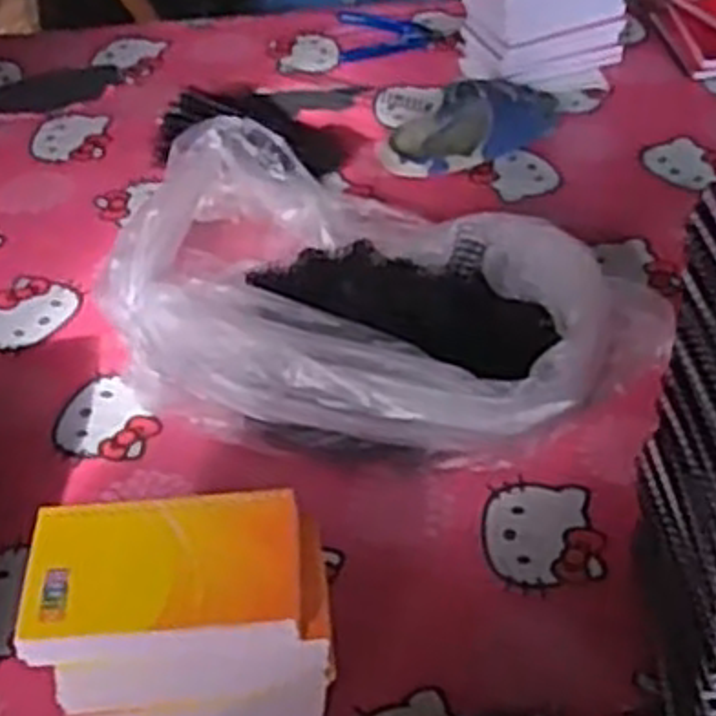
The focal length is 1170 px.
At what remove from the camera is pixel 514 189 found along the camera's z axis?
1014 mm

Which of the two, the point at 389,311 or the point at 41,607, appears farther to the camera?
the point at 389,311

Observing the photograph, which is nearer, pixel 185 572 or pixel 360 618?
pixel 185 572

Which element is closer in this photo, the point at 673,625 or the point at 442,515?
the point at 673,625

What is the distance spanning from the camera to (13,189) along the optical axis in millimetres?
1043

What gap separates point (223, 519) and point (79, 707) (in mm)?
115

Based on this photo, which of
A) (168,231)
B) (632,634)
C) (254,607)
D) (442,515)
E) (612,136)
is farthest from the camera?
(612,136)

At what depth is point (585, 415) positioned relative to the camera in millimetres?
797

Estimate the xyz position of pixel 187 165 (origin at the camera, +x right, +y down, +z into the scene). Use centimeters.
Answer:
(-12.5, -14.1, 85.0)

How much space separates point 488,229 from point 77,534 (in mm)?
392

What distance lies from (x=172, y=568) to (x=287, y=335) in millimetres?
216

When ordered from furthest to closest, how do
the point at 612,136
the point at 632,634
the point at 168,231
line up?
the point at 612,136 > the point at 168,231 > the point at 632,634

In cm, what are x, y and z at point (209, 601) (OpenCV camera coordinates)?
(-7.1, 11.6, 56.2)

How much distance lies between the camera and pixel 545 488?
755 millimetres

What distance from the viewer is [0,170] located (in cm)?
106.6

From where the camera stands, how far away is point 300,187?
2.948ft

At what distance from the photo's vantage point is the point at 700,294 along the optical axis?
0.53 metres

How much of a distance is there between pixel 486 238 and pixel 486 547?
0.24 meters

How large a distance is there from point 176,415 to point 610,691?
1.106ft

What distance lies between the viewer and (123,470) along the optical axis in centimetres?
78.4

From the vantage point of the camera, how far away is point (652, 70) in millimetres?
1148

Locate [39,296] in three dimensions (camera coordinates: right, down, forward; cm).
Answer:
(-25.1, -4.8, 92.0)

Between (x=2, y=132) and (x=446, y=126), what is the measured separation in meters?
0.42
